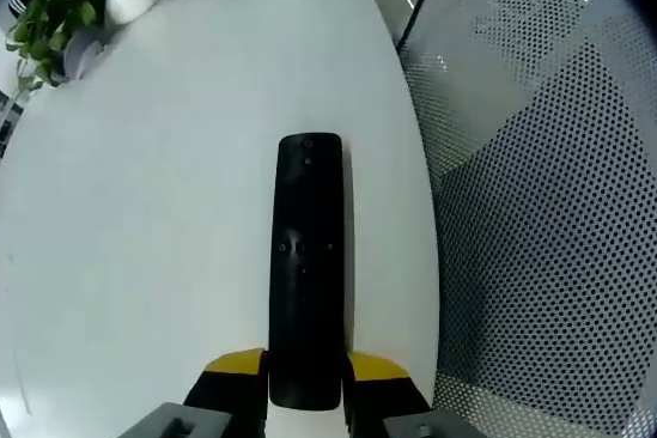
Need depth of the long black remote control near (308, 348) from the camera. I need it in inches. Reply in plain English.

The range from the camera to the long black remote control near (308, 348) is 4.2 in.

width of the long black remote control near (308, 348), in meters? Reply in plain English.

The real-world width of the long black remote control near (308, 348) is close to 0.034 m.

